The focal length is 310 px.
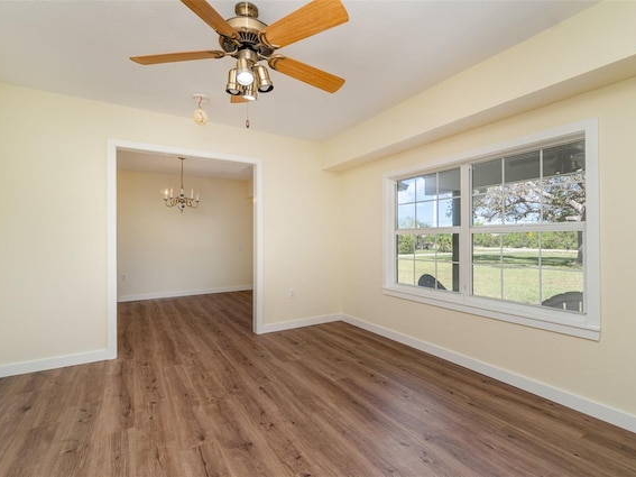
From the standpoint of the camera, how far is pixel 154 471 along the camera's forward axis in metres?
1.67

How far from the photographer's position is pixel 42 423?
7.08ft

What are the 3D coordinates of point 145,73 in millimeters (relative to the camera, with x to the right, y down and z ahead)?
(-1477, -1417, 2678)

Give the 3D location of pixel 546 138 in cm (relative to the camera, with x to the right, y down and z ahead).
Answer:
(178, -78, 230)

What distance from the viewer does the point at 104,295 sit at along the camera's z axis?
129 inches

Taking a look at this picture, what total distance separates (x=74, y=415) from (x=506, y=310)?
136 inches

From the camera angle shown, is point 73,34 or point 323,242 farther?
point 323,242

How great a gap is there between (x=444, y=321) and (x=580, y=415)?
123cm

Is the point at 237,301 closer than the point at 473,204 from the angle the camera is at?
No

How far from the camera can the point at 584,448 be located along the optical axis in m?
1.74

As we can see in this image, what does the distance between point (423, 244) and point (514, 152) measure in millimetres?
1340

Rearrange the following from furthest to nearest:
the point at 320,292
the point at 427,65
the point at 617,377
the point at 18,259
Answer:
the point at 320,292 → the point at 18,259 → the point at 427,65 → the point at 617,377

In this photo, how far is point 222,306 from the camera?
227 inches

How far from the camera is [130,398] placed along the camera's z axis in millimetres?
2457

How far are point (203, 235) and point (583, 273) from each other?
675 centimetres

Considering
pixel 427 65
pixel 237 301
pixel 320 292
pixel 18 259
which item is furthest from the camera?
pixel 237 301

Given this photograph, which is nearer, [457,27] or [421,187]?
[457,27]

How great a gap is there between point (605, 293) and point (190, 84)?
12.2ft

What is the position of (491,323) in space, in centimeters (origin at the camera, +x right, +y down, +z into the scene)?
(157, 77, 269)

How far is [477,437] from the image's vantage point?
188 centimetres

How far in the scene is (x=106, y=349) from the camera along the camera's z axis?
3.26 m

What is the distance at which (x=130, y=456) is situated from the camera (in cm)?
180

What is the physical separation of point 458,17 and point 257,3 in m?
1.27
